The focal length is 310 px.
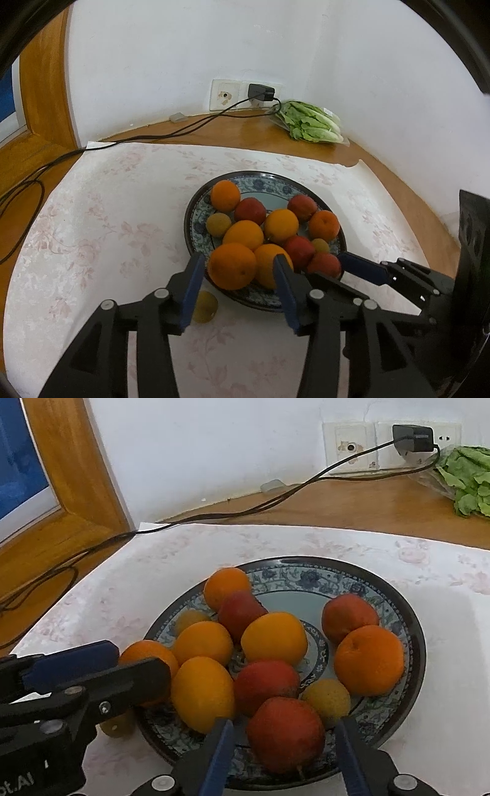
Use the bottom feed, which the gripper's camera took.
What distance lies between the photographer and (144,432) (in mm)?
403

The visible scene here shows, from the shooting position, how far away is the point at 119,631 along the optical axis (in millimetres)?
253

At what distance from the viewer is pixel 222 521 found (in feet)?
1.339

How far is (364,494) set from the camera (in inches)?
15.31

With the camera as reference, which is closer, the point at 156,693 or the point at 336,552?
the point at 156,693

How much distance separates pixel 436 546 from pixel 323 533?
0.388ft

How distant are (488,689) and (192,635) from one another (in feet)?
0.564

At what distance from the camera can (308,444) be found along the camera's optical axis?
44.1 centimetres

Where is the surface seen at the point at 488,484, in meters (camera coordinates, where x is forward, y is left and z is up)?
(0.280, -0.294, 0.160)

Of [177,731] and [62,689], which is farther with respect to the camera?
[177,731]

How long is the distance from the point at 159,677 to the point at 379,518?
30.3cm

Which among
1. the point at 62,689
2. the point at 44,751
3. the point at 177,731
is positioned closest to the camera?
the point at 44,751

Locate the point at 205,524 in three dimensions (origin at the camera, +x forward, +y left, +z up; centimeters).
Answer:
(40.9, 5.5, 9.8)

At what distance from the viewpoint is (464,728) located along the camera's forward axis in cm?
11.5

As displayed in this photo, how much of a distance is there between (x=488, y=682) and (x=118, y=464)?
0.517 meters

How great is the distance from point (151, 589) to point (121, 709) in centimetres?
20.1

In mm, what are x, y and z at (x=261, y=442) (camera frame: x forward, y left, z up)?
(438, -18, 242)

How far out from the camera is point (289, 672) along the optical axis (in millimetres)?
138

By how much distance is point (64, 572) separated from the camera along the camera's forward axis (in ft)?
1.451

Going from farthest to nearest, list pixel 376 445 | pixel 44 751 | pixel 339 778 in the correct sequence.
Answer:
pixel 376 445
pixel 339 778
pixel 44 751

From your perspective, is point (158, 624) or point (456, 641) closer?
point (456, 641)

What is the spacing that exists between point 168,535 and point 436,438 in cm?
47.7

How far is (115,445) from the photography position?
1.323 ft
